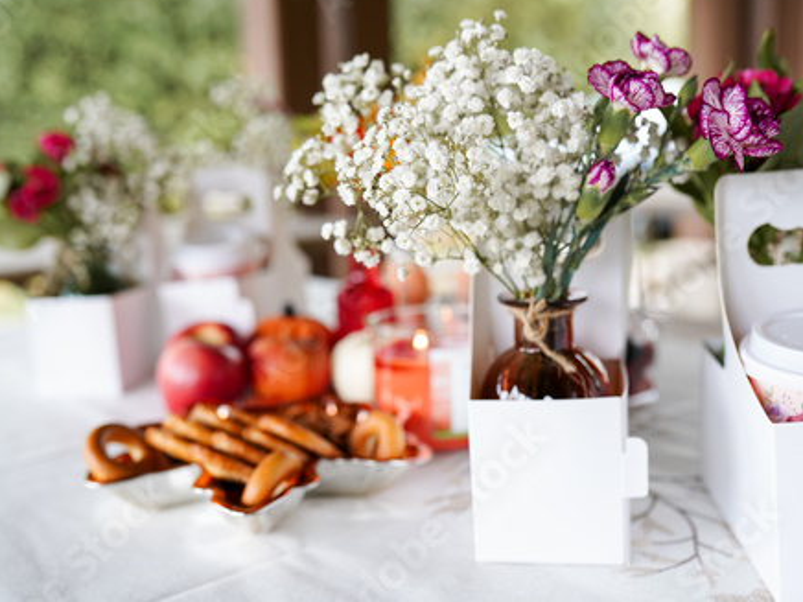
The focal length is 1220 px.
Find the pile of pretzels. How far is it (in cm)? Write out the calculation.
Position in the image: (245, 444)
Edges: (83, 451), (404, 437)
Size in the image = sqrt((404 - 83)**2 + (451 - 437)**2) = 321 px
Real size ~ 23.4 cm
Distance from the camera = focal length * real size / size in the image = 1220 * 23.4 / 321 = 88.9 cm
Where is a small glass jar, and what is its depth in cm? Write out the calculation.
Position in the image: (424, 370)
Edges: (411, 306), (441, 450)
Size in the image = sqrt((441 - 411)**2 + (450 - 306)**2) = 147 px
Real size ~ 11.9 cm
Distance from the camera = focal length * real size / size in the image = 1220 * 11.9 / 147 = 98.8 cm
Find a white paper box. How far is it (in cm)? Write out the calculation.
Position in the image: (557, 440)
Edges: (542, 562), (616, 223)
Size in the image = sqrt((616 - 542)**2 + (562 - 223)**2) = 347 px
Real size ~ 22.8 cm
Distance from the camera = focal length * real size / size in the image = 1220 * 22.8 / 347 = 80.2 cm
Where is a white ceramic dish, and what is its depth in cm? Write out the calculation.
Position in the image: (256, 512)
Edges: (197, 492), (302, 499)
Size in the image = sqrt((302 - 197)**2 + (499 - 492)**2) = 105 px
Real size ~ 7.3 cm
Distance from the camera = focal length * real size / size in the image = 1220 * 7.3 / 105 = 84.8 cm
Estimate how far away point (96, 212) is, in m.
1.186
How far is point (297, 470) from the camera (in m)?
0.858
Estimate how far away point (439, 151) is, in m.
0.735
